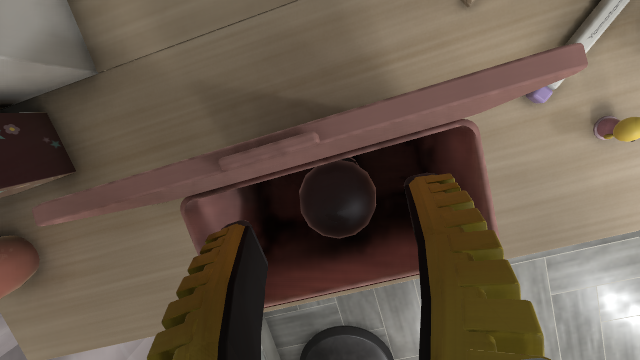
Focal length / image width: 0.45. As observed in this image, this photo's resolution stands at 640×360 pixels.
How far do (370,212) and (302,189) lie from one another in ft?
0.146

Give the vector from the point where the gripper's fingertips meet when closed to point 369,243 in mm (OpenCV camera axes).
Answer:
(27, 18, 55)

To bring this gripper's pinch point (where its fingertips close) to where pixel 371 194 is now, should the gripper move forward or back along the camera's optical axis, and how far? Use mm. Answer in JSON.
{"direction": "forward", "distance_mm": 44}

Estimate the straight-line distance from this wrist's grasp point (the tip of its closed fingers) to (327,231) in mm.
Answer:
43

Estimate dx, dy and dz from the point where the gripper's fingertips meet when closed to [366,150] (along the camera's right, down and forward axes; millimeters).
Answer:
(16, -37, 0)

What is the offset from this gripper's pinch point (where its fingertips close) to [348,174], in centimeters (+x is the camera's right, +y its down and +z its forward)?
(1.2, -2.6, 4.0)

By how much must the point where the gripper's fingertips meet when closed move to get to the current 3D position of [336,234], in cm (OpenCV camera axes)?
(0.5, 1.0, 4.3)

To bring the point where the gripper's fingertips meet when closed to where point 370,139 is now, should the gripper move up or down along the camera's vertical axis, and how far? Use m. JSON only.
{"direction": "up", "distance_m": 0.037}

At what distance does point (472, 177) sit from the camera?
0.149 meters

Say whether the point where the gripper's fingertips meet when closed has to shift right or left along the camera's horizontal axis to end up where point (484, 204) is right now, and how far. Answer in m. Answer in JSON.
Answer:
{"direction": "right", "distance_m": 0.074}

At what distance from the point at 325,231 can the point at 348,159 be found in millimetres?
93

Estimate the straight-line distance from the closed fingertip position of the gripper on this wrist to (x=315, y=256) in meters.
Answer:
0.066

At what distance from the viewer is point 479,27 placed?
23.8cm

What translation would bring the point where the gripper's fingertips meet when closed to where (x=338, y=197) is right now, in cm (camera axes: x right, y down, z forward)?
(0.5, -1.3, 3.2)

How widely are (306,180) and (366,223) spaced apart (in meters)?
0.046

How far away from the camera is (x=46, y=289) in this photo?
1.075 feet

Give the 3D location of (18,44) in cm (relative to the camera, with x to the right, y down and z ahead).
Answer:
(-20.9, -9.4, 20.7)

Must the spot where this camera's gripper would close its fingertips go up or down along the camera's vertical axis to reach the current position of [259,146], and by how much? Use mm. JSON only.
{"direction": "up", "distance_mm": 31}

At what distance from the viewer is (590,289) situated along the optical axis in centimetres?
104.9

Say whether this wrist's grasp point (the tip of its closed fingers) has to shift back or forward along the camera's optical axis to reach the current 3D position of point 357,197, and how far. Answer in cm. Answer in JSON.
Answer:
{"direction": "forward", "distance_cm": 3.5}
